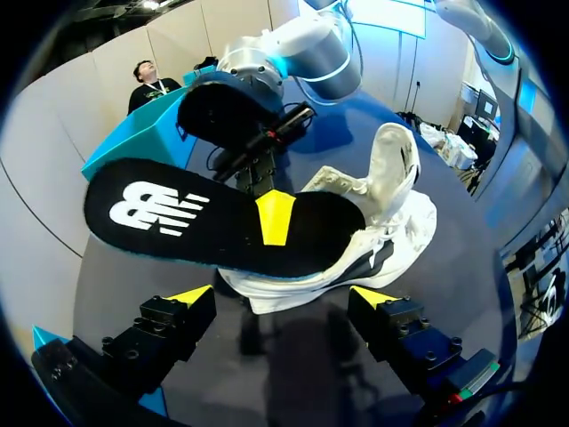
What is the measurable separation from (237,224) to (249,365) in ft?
0.567

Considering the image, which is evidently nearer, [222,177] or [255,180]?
[255,180]

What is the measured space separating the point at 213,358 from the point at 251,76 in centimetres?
33.6

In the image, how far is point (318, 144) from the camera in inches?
15.14

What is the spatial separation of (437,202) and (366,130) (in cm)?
25.8

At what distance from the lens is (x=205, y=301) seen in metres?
0.098

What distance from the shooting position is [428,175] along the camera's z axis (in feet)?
1.013

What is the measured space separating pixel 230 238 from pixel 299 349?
0.515 ft

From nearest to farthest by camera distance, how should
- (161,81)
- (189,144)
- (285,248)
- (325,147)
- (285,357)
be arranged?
(285,248)
(285,357)
(325,147)
(189,144)
(161,81)

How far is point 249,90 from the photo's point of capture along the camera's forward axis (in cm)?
13.9

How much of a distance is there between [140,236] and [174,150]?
13.65 inches

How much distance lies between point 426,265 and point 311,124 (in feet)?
1.360

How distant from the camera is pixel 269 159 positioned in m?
0.150

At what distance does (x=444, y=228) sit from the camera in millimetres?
237

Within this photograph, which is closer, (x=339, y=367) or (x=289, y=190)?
(x=339, y=367)

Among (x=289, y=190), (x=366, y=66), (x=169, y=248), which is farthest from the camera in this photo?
(x=366, y=66)

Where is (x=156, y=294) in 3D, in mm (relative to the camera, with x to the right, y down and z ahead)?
(-192, 117, 222)

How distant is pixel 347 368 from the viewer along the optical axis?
0.153 meters

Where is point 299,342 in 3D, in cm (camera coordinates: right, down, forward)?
(1.9, 14.2, 18.0)

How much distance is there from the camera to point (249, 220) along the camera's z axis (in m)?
0.129

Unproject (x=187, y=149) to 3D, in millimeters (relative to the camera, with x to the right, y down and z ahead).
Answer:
(-239, -172, 405)

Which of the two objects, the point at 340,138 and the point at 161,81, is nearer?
the point at 340,138

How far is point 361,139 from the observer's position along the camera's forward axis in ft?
1.284
